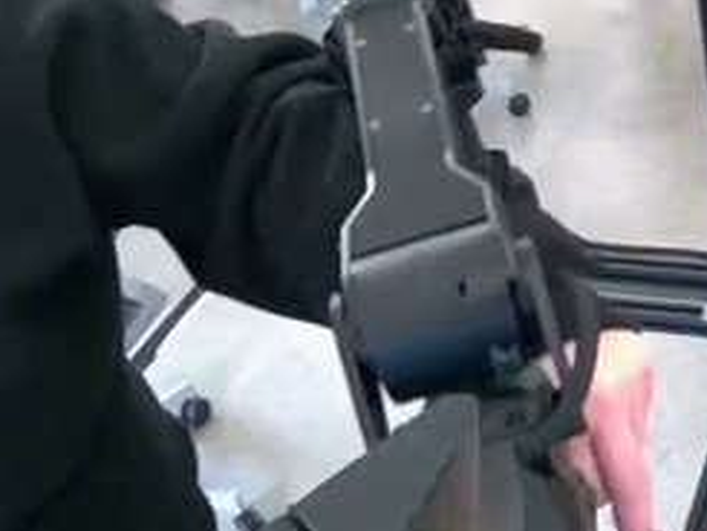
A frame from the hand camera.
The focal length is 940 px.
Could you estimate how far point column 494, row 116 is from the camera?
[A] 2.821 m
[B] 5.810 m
A
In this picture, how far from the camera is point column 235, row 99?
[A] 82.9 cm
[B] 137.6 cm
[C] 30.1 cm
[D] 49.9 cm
D
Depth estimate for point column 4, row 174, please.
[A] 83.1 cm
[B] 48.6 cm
B
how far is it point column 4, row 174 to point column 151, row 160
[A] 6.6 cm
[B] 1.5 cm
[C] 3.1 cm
A
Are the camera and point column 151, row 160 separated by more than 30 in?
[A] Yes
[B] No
B
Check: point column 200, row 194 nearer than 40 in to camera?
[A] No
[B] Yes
B
